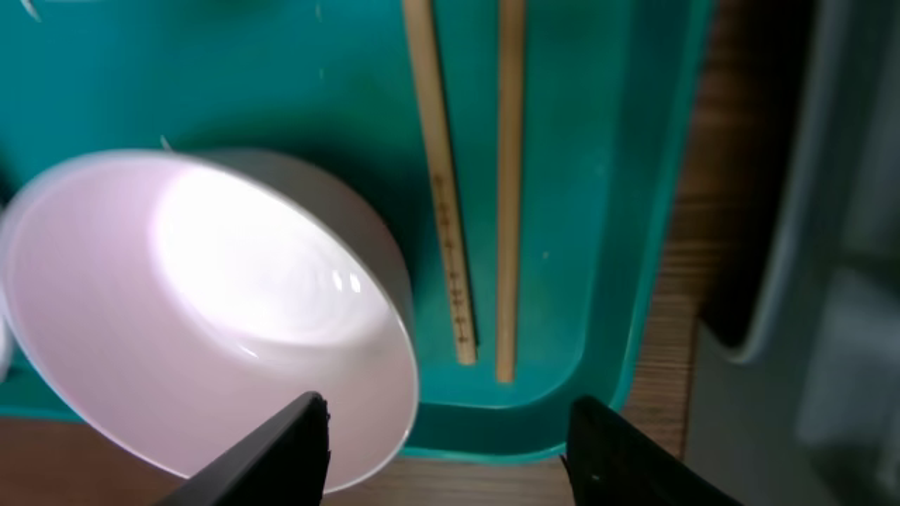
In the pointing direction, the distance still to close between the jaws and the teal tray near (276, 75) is 3 in.
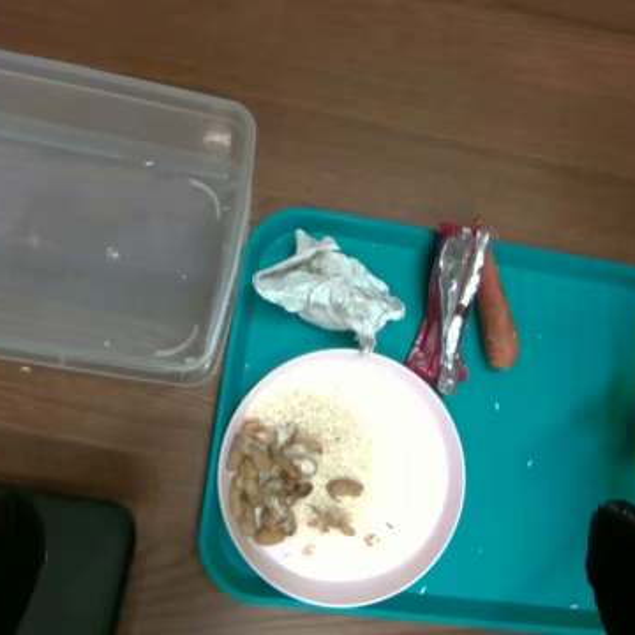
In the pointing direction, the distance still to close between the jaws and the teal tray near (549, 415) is 13 in.
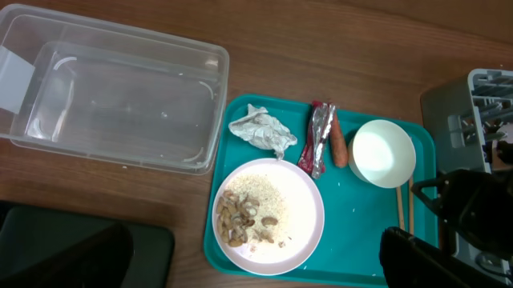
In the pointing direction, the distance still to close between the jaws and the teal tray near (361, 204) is 12 in.
